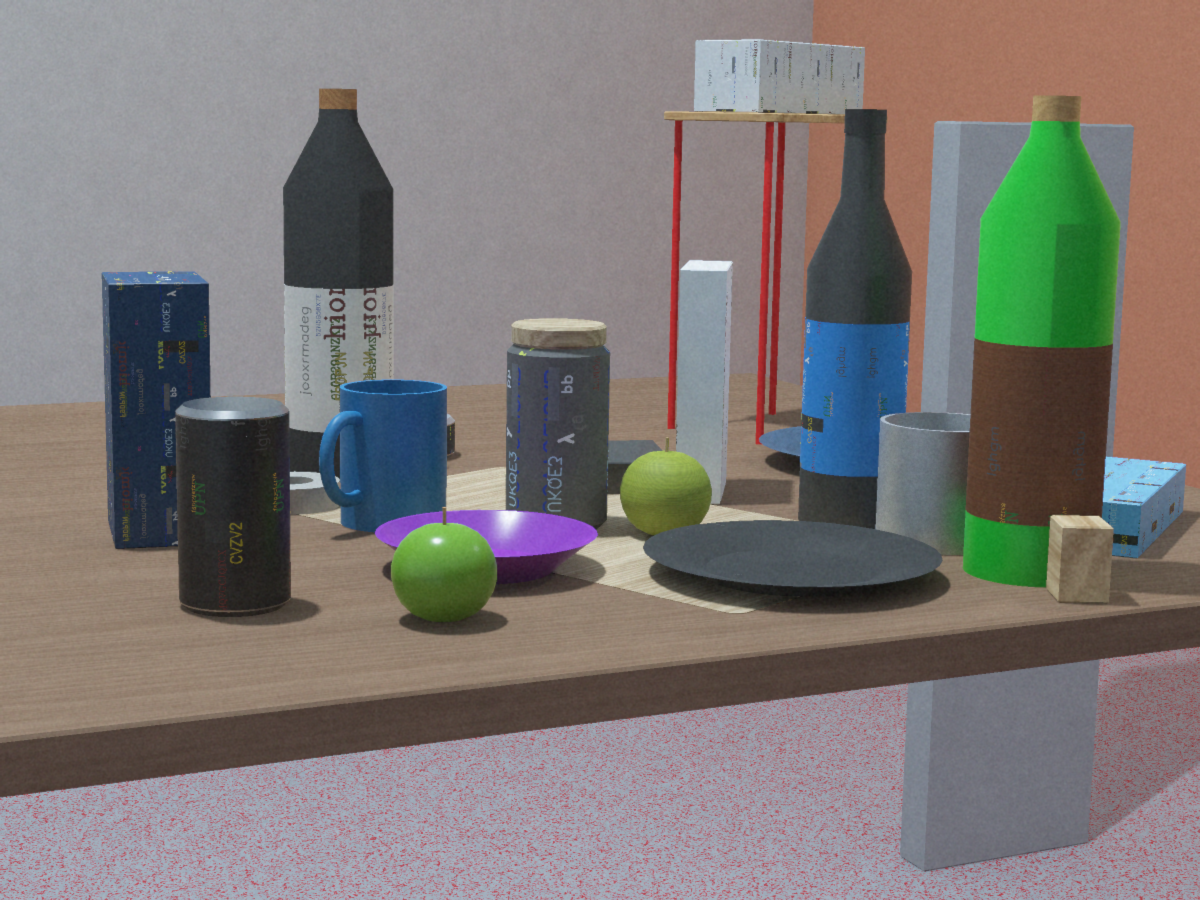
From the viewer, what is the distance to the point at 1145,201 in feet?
15.816

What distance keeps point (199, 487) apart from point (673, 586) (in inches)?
11.98

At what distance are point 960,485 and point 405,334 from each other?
11.747 ft

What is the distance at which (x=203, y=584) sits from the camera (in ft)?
3.671

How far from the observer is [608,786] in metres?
3.577

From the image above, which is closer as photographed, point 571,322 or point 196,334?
point 196,334

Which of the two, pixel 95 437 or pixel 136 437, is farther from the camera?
pixel 95 437

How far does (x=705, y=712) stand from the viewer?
403.4 cm

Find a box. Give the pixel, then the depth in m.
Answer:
(777,77), 1.724 m

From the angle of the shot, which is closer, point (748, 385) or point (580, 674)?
point (580, 674)

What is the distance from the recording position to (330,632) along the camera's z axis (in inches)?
43.10

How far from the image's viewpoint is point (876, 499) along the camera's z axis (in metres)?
1.389

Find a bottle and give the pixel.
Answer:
[334, 274]

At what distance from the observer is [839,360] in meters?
1.373

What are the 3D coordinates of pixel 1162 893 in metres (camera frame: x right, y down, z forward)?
(0.916, 0.722, 3.124)

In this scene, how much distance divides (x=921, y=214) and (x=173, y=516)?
4293 millimetres

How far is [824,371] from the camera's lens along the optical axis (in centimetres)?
138.0

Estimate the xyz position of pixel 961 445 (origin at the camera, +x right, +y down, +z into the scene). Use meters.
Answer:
(0.246, -0.003, 1.305)
